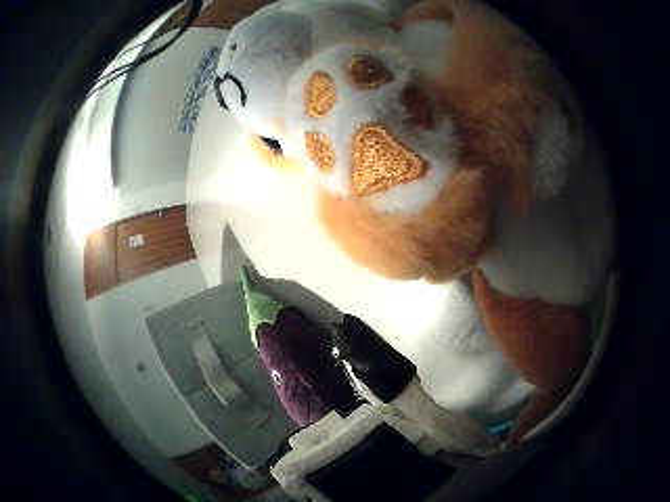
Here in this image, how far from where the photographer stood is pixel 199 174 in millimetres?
284

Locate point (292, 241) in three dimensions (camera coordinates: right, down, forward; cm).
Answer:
(-3.4, -0.5, 13.3)

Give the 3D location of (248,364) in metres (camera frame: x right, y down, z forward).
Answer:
(-0.104, 0.146, 0.152)

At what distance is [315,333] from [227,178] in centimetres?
22.6

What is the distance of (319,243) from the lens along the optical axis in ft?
0.38

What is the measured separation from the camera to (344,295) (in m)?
0.12

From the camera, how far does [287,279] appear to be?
0.15 metres

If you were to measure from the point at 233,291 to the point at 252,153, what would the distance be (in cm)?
19.2

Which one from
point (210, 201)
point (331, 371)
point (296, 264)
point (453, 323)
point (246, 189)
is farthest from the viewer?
point (210, 201)

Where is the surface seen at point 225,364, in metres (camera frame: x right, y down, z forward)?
(-0.129, 0.142, 0.137)

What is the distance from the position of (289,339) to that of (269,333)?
0.02m

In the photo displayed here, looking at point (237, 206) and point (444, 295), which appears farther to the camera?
point (237, 206)

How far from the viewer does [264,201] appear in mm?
143

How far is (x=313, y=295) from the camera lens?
0.446 ft

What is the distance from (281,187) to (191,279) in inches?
119.41

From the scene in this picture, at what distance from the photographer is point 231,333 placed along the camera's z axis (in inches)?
6.65

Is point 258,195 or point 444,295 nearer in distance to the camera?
point 444,295

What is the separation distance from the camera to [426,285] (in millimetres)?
79

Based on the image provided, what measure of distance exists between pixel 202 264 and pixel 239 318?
42.8cm

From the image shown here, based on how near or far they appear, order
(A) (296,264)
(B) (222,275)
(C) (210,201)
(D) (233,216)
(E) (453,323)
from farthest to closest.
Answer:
(B) (222,275) > (C) (210,201) > (D) (233,216) > (A) (296,264) > (E) (453,323)

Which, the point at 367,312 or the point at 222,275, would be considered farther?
the point at 222,275

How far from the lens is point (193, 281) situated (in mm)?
2046

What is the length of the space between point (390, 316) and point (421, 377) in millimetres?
66
